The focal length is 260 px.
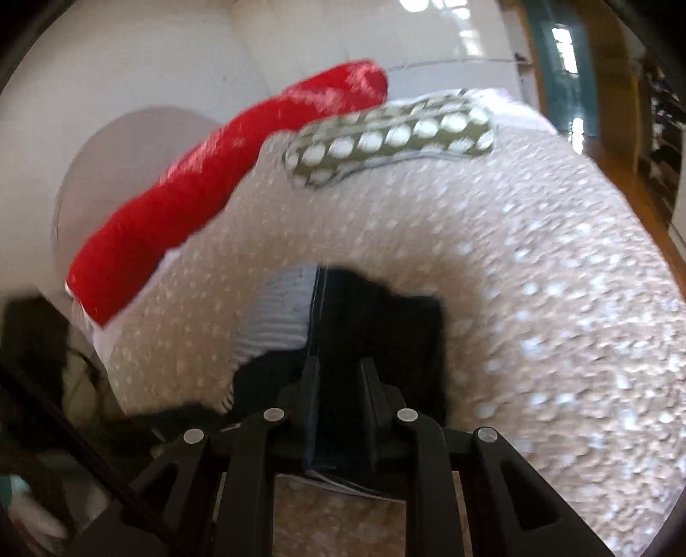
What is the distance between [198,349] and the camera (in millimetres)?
271

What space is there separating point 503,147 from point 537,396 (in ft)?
1.523

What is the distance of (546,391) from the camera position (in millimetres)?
126

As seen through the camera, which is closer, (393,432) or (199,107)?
(393,432)

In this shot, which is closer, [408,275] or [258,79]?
[408,275]

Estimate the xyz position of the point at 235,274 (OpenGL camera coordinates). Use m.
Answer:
(-0.147, 0.029, -0.355)

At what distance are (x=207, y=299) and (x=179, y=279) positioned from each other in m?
0.136

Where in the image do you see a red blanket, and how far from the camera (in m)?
[223,172], 0.561 m

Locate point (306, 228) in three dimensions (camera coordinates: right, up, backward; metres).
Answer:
(-0.046, 0.097, -0.375)

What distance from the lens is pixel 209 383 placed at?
0.231 meters

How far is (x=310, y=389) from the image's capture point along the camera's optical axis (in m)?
0.091

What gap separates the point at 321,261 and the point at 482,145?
1.126 ft

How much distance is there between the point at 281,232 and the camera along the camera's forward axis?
0.399m

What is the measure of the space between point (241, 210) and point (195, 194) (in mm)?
128

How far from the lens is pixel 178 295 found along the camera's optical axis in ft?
1.258

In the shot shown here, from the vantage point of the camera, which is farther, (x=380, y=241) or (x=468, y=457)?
(x=380, y=241)

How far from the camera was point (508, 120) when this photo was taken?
0.499m

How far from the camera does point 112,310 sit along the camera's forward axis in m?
0.426

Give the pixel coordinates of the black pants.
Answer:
(386, 326)
